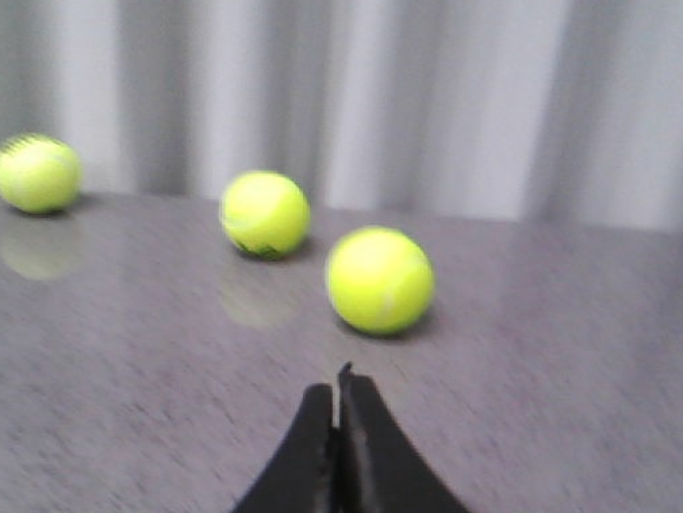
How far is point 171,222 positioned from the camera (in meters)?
0.581

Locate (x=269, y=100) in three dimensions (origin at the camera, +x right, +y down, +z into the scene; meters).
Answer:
(-0.068, -0.148, 0.631)

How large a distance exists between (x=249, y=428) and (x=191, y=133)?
15.54 inches

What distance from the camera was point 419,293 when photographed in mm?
414

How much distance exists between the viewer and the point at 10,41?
1.996 ft

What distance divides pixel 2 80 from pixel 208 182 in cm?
21.0

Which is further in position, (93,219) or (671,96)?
(671,96)

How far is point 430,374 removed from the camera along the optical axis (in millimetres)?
393

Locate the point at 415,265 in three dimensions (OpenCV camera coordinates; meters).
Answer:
(0.046, 0.006, 0.412)

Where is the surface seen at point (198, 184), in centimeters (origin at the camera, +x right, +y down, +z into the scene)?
(-14.5, -7.2, 67.0)

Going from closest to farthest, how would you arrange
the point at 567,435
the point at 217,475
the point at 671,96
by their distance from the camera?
the point at 217,475 → the point at 567,435 → the point at 671,96

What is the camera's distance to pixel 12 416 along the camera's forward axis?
0.326 m

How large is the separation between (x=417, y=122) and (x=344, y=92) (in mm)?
80

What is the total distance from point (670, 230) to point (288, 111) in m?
0.402

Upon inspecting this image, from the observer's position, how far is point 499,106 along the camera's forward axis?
0.631 metres

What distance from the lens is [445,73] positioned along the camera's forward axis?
0.633m

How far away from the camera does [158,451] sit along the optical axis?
0.312 meters

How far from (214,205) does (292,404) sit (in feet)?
1.061

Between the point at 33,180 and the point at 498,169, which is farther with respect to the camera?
the point at 498,169

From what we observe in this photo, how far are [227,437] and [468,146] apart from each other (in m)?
0.422

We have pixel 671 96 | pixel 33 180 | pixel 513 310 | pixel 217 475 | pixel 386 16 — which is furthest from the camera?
pixel 671 96

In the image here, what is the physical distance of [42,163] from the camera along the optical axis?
542 mm
